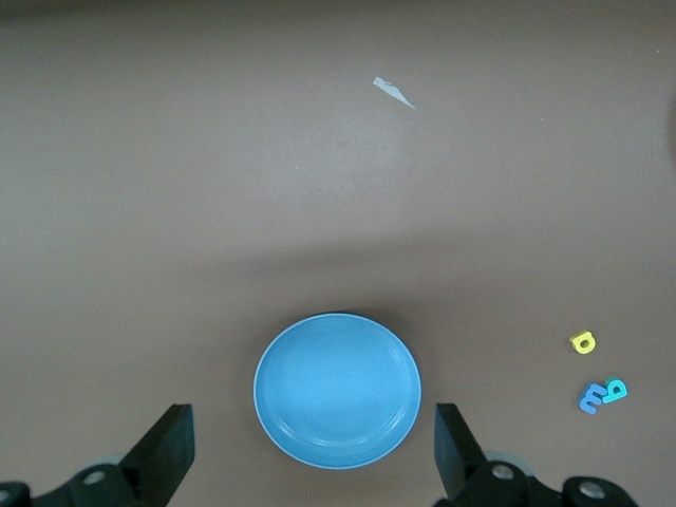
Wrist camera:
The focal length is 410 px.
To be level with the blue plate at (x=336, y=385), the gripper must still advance 0.332 m.
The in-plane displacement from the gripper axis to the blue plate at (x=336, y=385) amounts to 0.004 m right and 0.124 m down.
